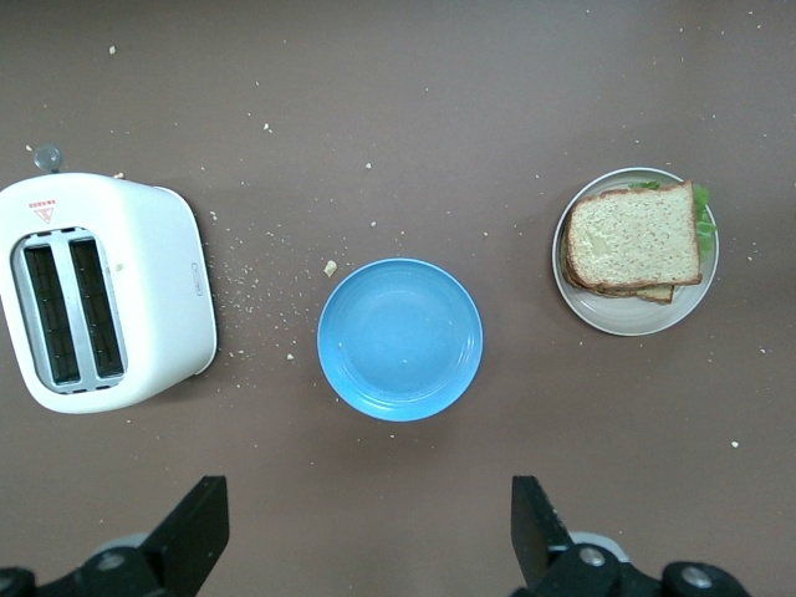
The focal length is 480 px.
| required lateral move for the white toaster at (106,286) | Left. |
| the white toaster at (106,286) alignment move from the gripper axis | 25.7 cm left and 5.4 cm up. |
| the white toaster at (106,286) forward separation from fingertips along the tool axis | 27.2 cm. |
